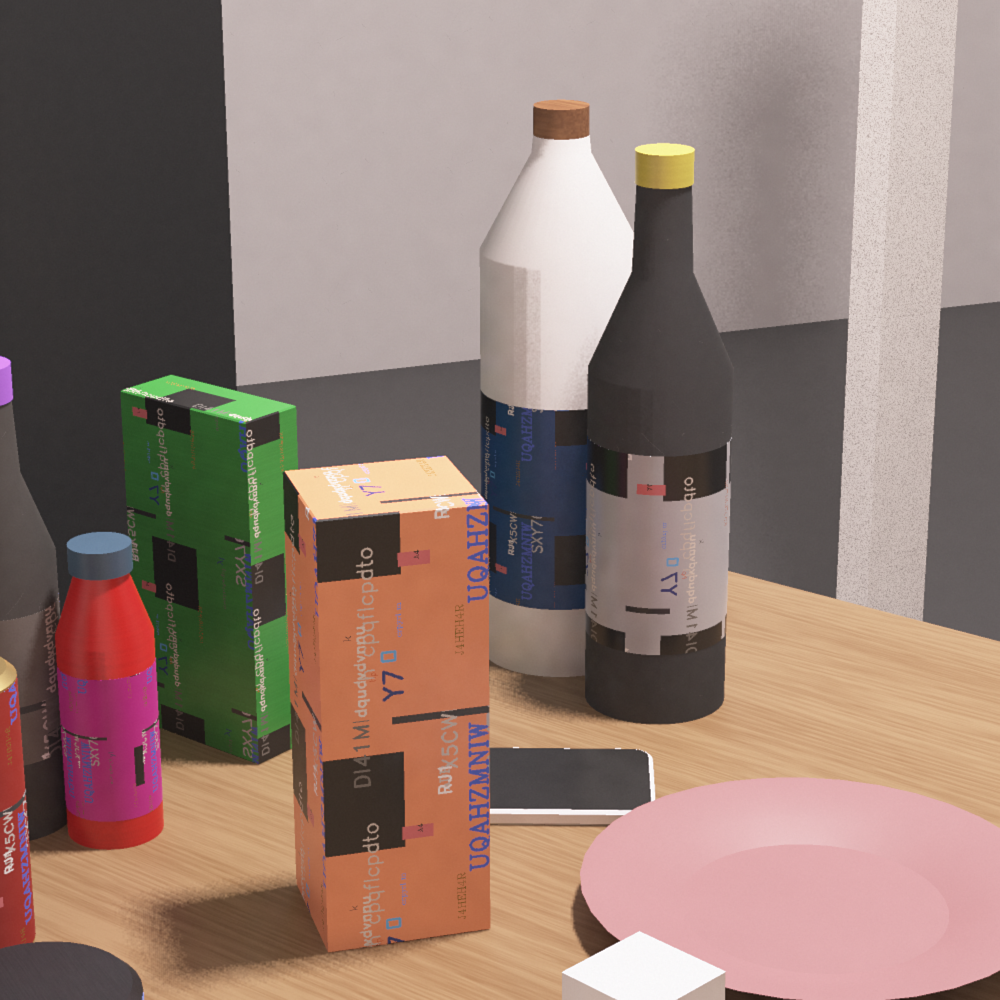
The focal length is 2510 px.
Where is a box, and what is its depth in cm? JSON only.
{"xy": [213, 557], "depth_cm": 126.5}
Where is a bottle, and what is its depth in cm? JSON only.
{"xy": [658, 473], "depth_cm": 128.5}
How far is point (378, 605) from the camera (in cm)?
105.7
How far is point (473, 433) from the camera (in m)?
4.021
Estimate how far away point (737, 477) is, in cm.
381.1
